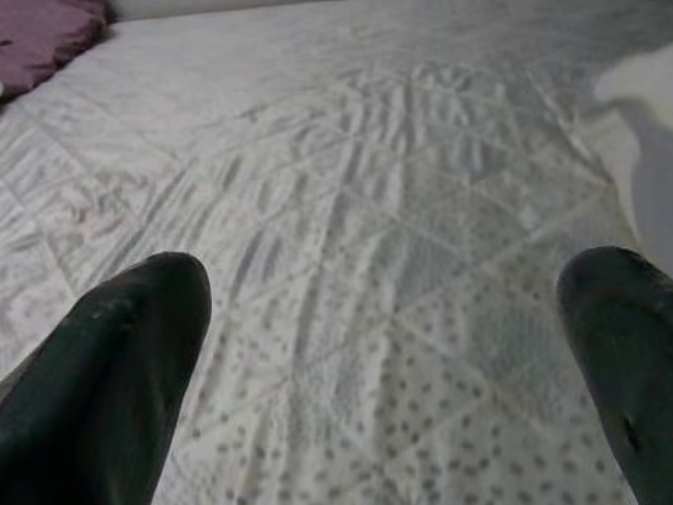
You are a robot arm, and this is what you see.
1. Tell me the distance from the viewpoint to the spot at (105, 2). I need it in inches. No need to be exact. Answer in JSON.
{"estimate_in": 55}
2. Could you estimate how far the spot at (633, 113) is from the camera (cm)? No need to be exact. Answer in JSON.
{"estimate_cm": 49}
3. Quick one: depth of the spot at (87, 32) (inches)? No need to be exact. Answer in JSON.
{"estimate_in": 49}
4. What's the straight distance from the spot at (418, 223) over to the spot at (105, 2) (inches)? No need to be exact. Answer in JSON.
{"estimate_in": 47}
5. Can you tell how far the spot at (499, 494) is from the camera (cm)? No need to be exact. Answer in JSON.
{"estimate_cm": 33}
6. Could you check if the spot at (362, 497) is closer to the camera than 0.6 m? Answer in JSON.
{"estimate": true}
